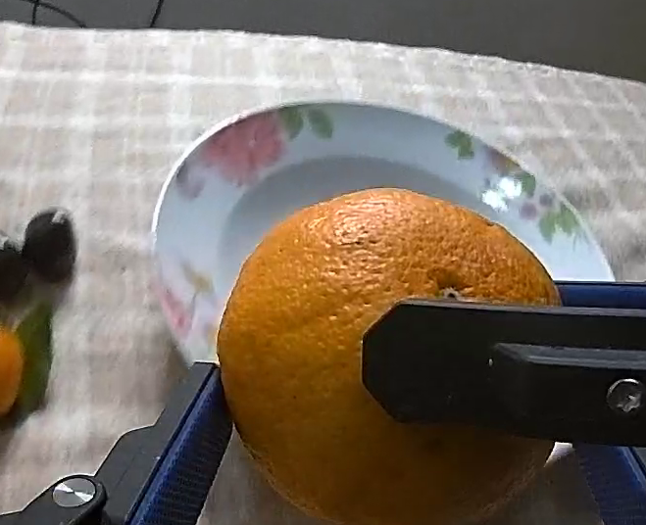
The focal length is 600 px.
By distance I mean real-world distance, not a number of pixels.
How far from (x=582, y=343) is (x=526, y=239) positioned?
183 millimetres

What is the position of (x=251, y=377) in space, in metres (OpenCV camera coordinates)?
(-0.013, 0.020, 0.105)

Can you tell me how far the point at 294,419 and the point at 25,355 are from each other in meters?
0.118

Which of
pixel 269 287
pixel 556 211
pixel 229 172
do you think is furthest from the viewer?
pixel 556 211

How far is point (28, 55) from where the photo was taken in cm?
29.2

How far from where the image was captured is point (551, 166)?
32.8 cm

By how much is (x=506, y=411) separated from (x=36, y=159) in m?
0.236

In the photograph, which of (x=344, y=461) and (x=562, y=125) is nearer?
(x=344, y=461)

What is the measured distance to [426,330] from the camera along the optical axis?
0.088 meters

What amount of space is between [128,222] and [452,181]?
0.142 meters

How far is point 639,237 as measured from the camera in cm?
30.2

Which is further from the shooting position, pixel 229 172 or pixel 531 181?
pixel 531 181

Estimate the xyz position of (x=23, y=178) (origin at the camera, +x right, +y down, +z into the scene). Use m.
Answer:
(-0.131, -0.033, 0.236)

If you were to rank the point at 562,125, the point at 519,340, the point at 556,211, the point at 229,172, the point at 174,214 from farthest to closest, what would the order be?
1. the point at 562,125
2. the point at 556,211
3. the point at 229,172
4. the point at 174,214
5. the point at 519,340

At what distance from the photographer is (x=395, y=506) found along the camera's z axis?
0.325 ft

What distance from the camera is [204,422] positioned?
0.103m

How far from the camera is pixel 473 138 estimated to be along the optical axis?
26.8cm

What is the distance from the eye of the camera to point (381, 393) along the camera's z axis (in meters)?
0.093

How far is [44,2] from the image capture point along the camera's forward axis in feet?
1.729

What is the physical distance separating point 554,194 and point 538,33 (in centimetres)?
58.8

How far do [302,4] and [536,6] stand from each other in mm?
313

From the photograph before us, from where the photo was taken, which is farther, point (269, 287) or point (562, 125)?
point (562, 125)

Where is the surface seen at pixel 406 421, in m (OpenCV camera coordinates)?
(0.013, 0.025, 0.092)
